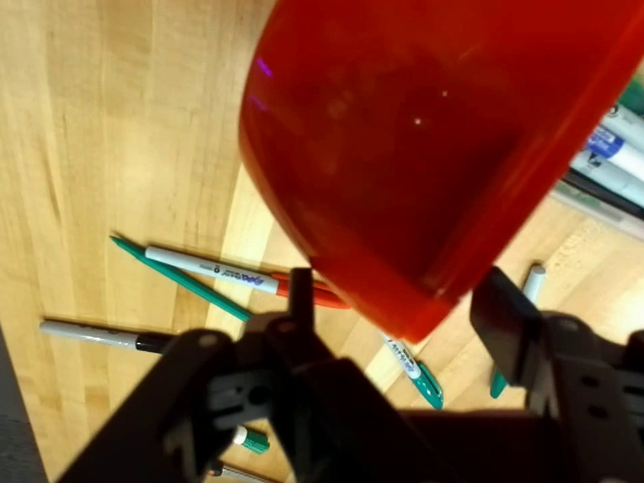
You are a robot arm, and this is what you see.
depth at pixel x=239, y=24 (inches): 8.6
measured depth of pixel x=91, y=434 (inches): 22.4
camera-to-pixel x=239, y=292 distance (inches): 13.7
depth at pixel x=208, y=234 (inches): 12.3
